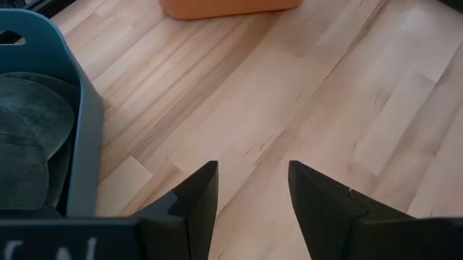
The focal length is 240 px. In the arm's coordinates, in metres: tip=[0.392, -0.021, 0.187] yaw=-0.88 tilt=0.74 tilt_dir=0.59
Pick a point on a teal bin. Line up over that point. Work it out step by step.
Teal bin: pixel (42, 56)
Spot straight below the gripper: (228, 206)
Offset right in the image ≈ -0.216 m
Offset up in the image ≈ 0.154 m
Image right, in the arm's axes = (cos(yaw), sin(yaw)) = (cos(-0.88), sin(-0.88)) = (0.637, -0.771)
Image up, in the arm's axes = (-sin(yaw), cos(yaw)) = (0.771, 0.637)
Move = offset right · image right + offset up · image up = -0.216 · (0.637, -0.771) + 0.154 · (0.771, 0.637) = (-0.019, 0.265) m
Goal = tip + move = (0.392, -0.021) + (-0.019, 0.265) = (0.373, 0.244) m
Length of the move = √((-0.019)² + 0.265²) = 0.266 m
Already lined up (within 0.02 m)? 0.266 ≥ 0.02, so no
